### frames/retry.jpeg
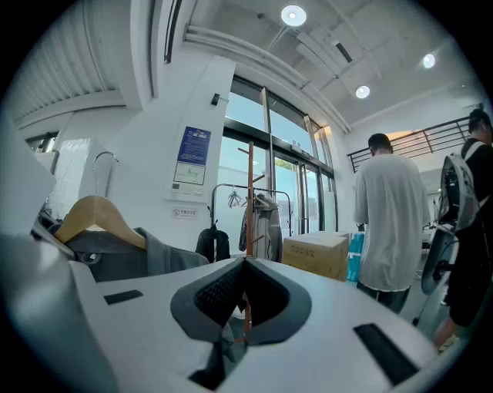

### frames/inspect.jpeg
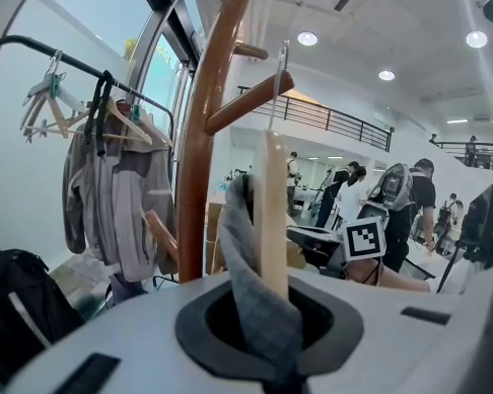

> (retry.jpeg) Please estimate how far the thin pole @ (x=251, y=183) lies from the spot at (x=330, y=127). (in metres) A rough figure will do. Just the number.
4.6
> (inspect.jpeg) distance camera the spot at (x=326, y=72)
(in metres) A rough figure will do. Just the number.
3.6
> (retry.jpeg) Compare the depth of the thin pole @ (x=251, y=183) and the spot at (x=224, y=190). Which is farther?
spot at (x=224, y=190)
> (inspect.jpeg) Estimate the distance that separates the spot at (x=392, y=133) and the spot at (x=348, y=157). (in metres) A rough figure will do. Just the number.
2.1
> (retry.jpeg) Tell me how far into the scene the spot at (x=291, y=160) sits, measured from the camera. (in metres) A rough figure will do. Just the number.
2.3
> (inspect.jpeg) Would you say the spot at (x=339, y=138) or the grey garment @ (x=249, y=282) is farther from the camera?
spot at (x=339, y=138)
